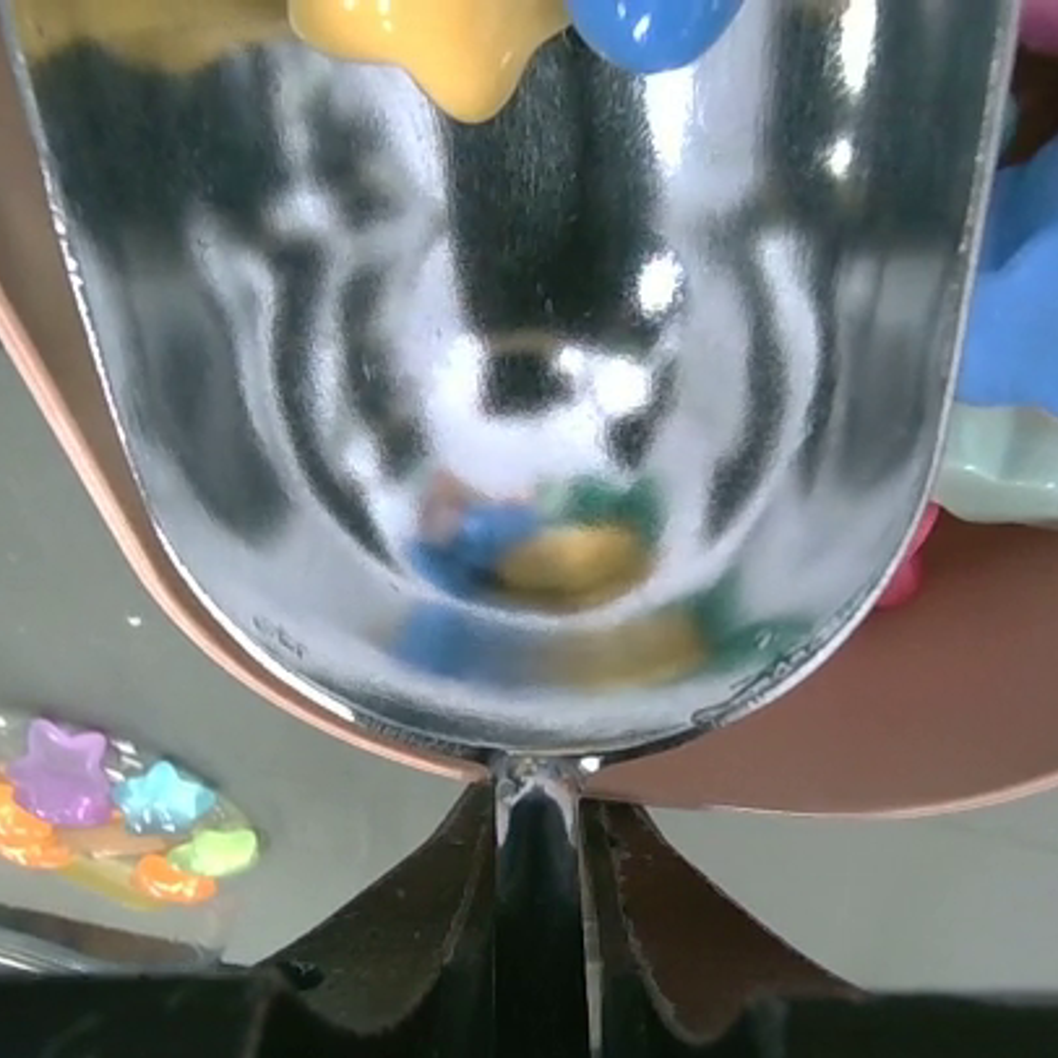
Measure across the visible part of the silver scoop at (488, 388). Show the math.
Real size ≈ 7.2 cm
Opposite edges: (108, 388), (949, 388)
Size in pixels = 949 − 108 = 841 px
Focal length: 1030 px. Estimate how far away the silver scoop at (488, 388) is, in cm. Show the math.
Depth = focal length × real size / size in pixels = 1030 × 7.2 / 841 = 8.8 cm
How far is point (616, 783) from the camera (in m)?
0.117
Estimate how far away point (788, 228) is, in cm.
8.5
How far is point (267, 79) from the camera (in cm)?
7.8
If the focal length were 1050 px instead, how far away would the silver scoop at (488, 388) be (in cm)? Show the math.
Depth = focal length × real size / size in pixels = 1050 × 7.2 / 841 = 9.0 cm
